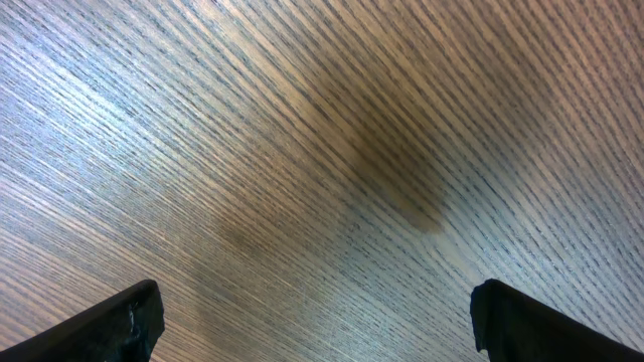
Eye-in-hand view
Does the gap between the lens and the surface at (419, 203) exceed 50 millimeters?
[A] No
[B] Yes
B
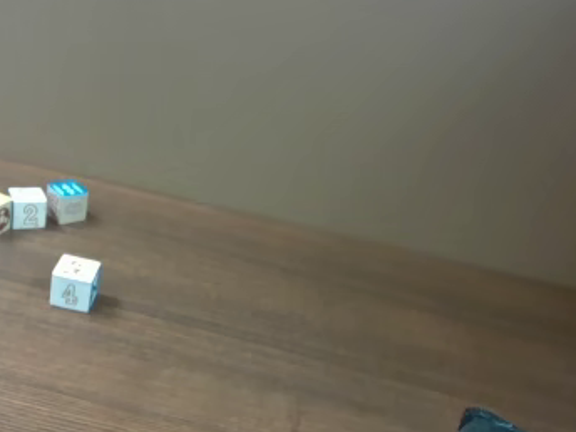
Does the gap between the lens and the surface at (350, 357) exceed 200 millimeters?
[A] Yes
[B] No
A
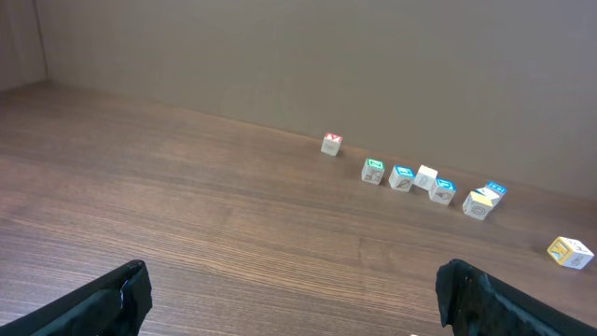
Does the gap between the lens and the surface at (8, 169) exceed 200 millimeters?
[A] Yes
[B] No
A
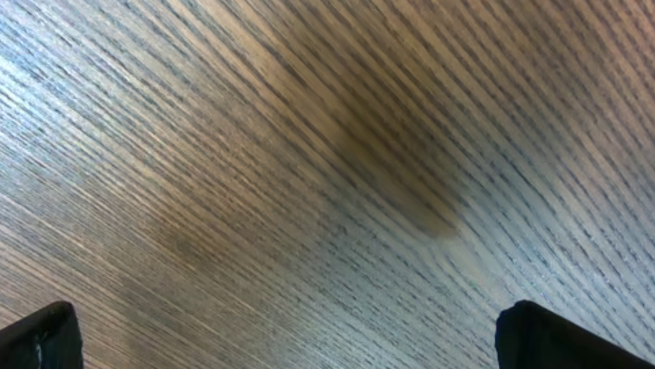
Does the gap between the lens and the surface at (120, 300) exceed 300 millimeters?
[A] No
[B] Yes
A
